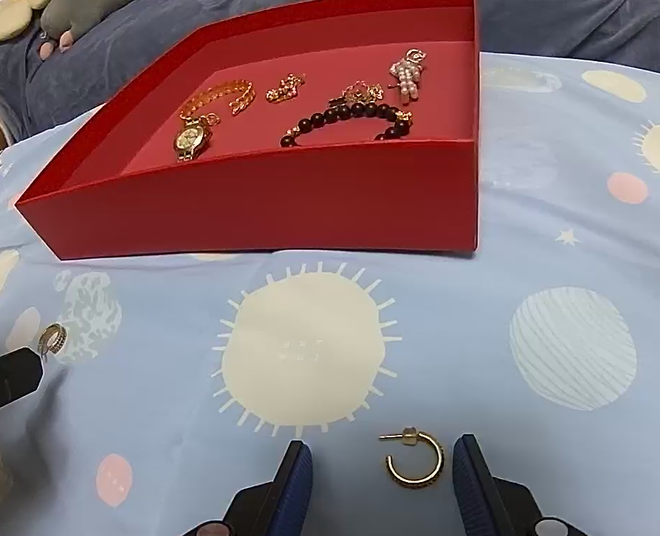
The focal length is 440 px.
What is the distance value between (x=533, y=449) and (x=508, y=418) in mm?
13

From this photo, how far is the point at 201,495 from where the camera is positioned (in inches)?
4.86

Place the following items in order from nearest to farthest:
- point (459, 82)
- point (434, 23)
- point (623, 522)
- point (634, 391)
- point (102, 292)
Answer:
point (623, 522) → point (634, 391) → point (102, 292) → point (459, 82) → point (434, 23)

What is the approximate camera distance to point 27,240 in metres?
0.265

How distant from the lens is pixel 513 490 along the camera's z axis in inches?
3.21

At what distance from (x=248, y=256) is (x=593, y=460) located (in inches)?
6.02

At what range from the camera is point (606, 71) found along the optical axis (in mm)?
254

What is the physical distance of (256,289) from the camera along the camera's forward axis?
17.3 cm

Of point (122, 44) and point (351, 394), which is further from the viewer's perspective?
point (122, 44)

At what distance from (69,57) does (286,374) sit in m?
1.130

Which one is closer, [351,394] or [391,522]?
[391,522]

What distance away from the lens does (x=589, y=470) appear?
0.100 m

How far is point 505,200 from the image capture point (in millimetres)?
177

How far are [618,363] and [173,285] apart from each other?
7.09 inches

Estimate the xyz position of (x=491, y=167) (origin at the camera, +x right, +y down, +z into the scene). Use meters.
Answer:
(0.074, -0.049, 0.193)

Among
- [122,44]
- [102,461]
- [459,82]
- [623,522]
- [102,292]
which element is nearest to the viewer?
[623,522]

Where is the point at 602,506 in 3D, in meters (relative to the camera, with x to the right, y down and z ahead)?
(0.076, 0.065, 0.092)

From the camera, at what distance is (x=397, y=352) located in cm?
14.2

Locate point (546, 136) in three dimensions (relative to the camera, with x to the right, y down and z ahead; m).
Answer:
(0.110, -0.073, 0.203)

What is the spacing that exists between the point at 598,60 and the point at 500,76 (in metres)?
0.489

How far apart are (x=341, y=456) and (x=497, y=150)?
0.161 m

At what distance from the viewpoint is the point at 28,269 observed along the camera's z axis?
0.240 metres

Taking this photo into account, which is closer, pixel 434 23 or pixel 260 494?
pixel 260 494
